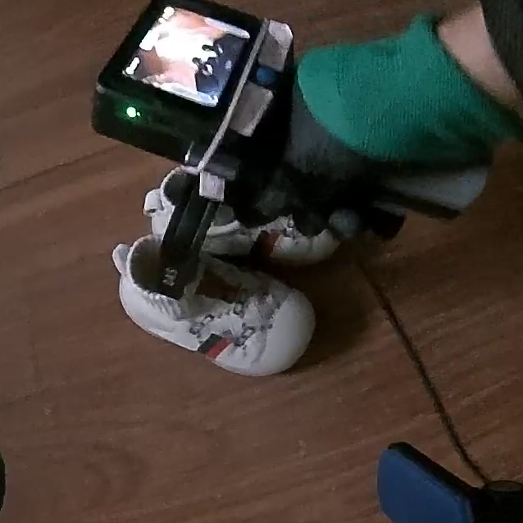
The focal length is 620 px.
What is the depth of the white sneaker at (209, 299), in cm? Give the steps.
Physical span: about 6.0 cm
Edges: (186, 349), (226, 264)
Span in pixels = sqrt((226 - 186)^2 + (349 - 264)^2) = 94 px
Distance from the camera = focal length * physical span / span in pixels = 620 * 6.0 / 94 = 39.6 cm
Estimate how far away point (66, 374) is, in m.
0.422
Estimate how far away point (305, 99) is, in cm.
23.5
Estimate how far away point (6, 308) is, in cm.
44.5
